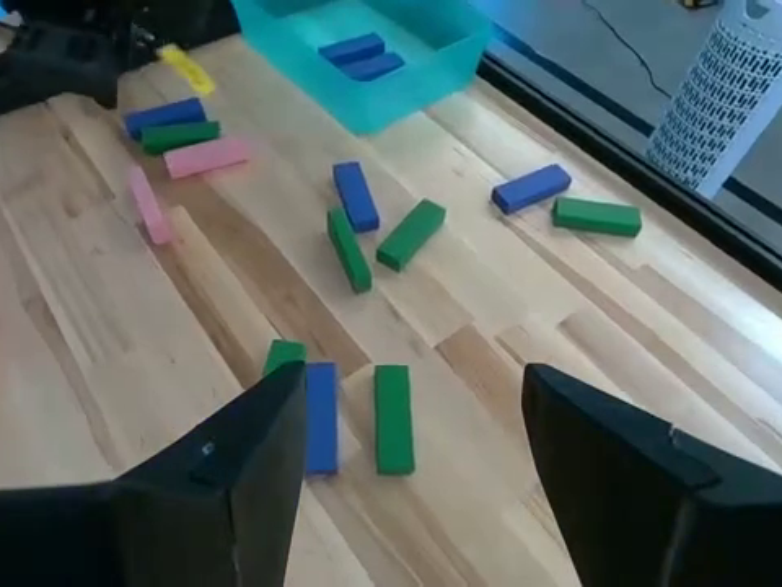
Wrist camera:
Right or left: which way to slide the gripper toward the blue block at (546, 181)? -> right
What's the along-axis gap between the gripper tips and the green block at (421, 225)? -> 35.3 cm
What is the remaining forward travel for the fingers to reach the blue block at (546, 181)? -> 40.3 cm
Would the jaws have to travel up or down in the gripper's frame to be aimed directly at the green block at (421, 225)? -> down
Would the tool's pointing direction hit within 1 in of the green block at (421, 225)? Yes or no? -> no
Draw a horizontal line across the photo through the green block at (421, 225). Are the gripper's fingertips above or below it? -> below
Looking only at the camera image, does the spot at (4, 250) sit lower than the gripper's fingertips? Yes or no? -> no
